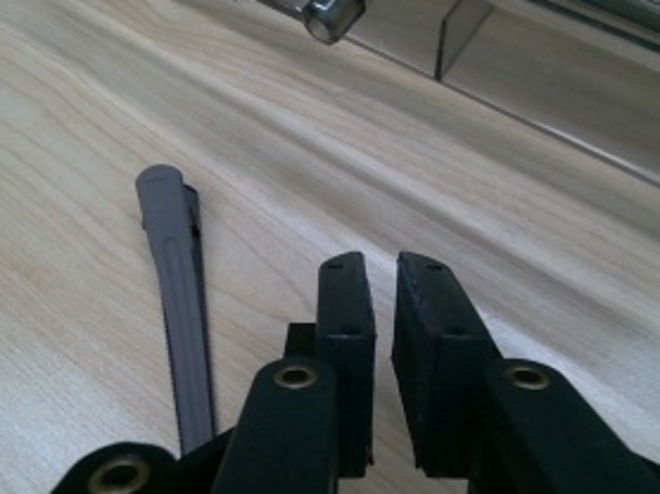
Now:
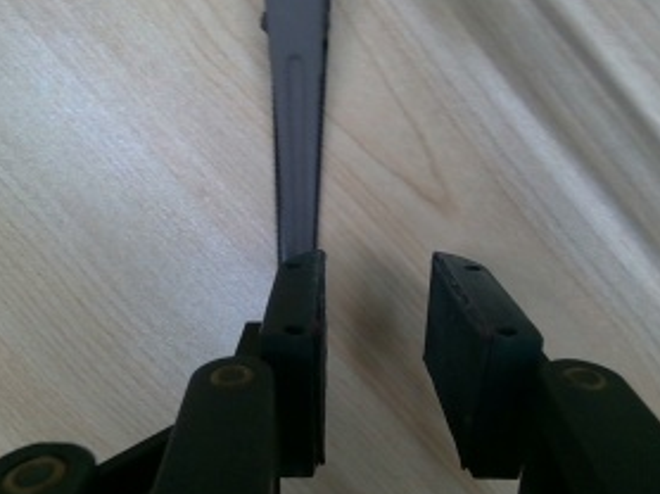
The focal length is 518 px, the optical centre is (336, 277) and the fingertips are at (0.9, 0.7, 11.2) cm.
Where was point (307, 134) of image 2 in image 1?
[189, 297]
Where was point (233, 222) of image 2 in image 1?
[131, 392]
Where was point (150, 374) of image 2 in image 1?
out of view
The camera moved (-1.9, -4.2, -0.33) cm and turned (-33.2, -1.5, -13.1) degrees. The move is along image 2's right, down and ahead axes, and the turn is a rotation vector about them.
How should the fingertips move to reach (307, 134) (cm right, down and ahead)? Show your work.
Same point in image 1: (189, 297)
Lens distortion: small
Corrected for the turn = (189, 297) rotated by (33.2, 1.5, 13.1) degrees = (216, -72)
Disparity in y = -72 - 134 = -206 px
Pixels from centre = -72 - 277 = -349 px
Depth = (focal length * move down - pixels from centre * move ahead) / disparity = (518 * (-4.2) - (-349) * (-0.33)) / (-206) = (-2175.6 - 115.17) / (-206) = -2290.77 / (-206) = 11.1 cm
Right of the camera = (x - centre x) * depth / focal length = (307 - 336) * 11.1 / 518 = -0.6 cm
Down from the camera = (y - centre y) * depth / focal length = (134 - 277) * 11.1 / 518 = -3.1 cm
From the fingertips = (right, down, depth) - fingertips = (-0.6, -3.1, 11.1) - (0.9, 0.7, 11.2) = (-1.5, -3.8, -0.1) cm
If I closed now, would that point be between the fingertips? no
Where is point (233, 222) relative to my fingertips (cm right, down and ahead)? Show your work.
Same point in image 1: (131, 392)
Lens distortion: small
Corrected for the turn = (131, 392) rotated by (33.2, 1.5, 13.1) degrees = (148, 31)
Disparity in y = 31 - 222 = -191 px
Pixels from centre = 31 - 277 = -246 px
Depth = (focal length * move down - pixels from centre * move ahead) / disparity = (518 * (-4.2) - (-246) * (-0.33)) / (-191) = (-2175.6 - 81.18) / (-191) = -2256.78 / (-191) = 11.8 cm
Right of the camera = (x - centre x) * depth / focal length = (233 - 336) * 11.8 / 518 = -2.3 cm
Down from the camera = (y - centre y) * depth / focal length = (222 - 277) * 11.8 / 518 = -1.3 cm
From the fingertips = (right, down, depth) - fingertips = (-2.3, -1.3, 11.8) - (0.9, 0.7, 11.2) = (-3.2, -2.0, 0.6) cm
If I closed now, would that point be between the fingertips? maybe
